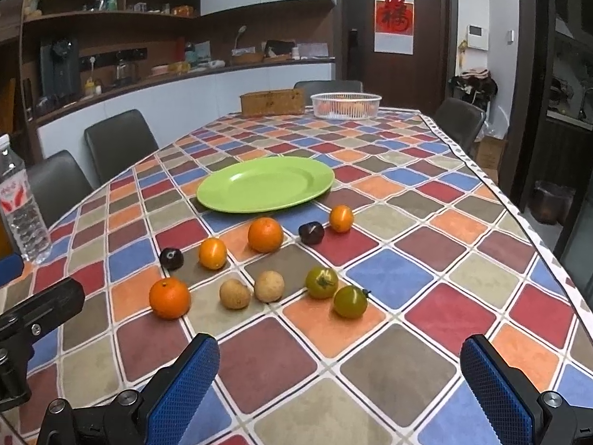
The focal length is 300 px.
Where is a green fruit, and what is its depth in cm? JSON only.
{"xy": [350, 301], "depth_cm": 24.0}
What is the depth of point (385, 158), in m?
0.596
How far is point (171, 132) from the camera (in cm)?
144.3
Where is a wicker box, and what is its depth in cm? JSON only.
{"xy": [281, 100], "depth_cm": 104.6}
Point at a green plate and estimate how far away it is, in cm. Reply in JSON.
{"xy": [276, 182], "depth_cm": 47.8}
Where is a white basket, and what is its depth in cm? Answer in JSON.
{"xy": [342, 105], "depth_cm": 95.1}
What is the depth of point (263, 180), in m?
0.485
